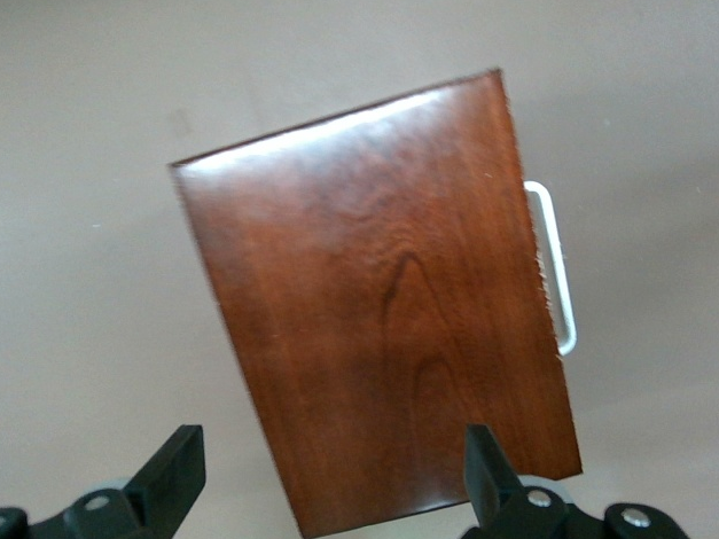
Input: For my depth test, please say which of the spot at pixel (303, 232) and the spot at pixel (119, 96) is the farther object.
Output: spot at pixel (119, 96)
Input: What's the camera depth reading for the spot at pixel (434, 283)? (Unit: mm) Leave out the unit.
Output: 349
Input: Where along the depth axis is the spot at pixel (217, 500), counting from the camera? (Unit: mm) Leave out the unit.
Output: 623
